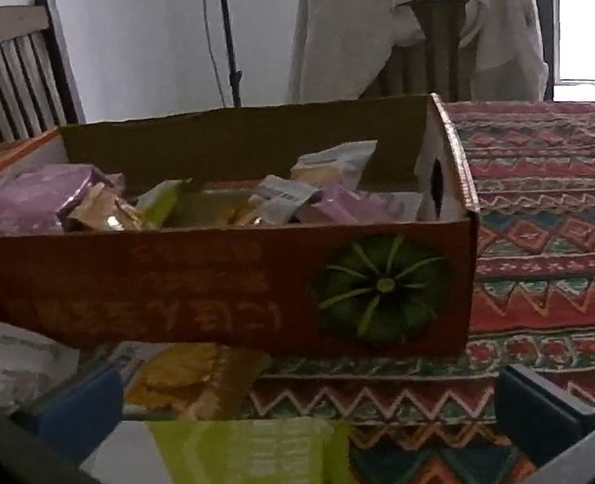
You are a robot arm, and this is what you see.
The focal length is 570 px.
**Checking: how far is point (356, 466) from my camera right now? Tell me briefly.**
0.201 m or so.

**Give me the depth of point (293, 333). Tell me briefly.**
Somewhere near 0.257 m.

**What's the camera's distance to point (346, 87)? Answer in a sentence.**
That's 1.186 m.

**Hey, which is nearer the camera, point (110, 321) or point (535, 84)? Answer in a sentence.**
The closer one is point (110, 321).

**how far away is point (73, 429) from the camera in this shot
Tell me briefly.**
About 0.100 m from the camera.

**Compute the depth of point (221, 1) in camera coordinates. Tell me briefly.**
Roughly 1.675 m from the viewpoint.

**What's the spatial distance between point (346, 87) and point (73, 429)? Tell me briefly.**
Roughly 1.156 m in a straight line.

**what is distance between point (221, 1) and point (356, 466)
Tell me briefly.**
1.717 m

